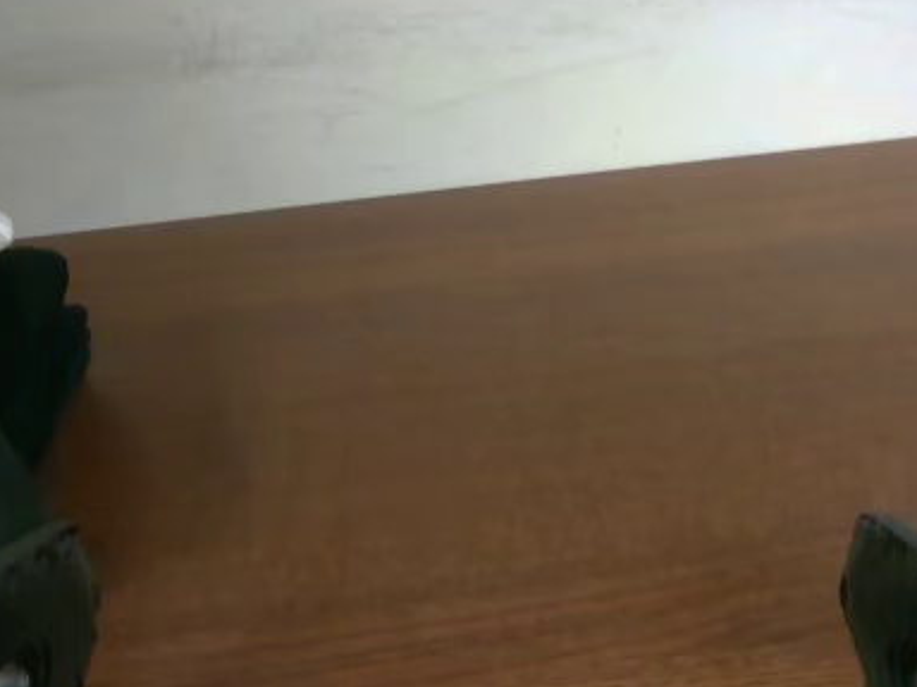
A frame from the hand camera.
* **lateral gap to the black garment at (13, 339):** 0.209 m left
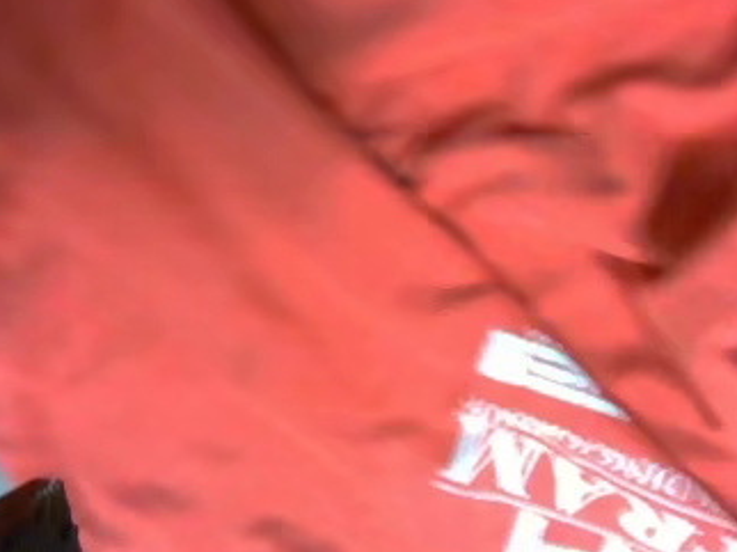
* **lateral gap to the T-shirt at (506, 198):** 0.027 m right
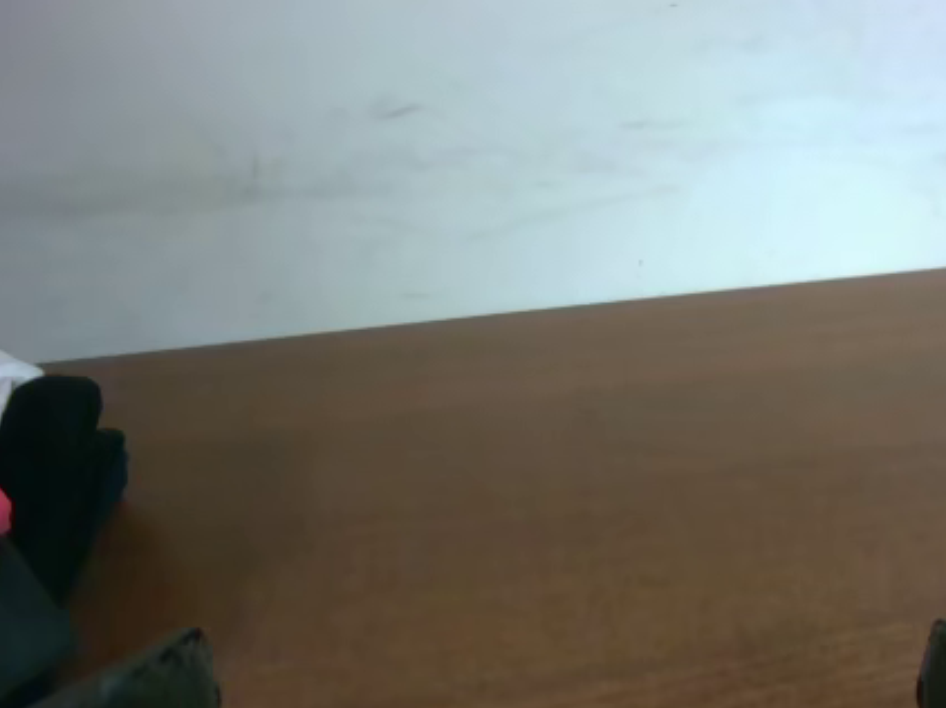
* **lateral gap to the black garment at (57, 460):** 0.242 m left
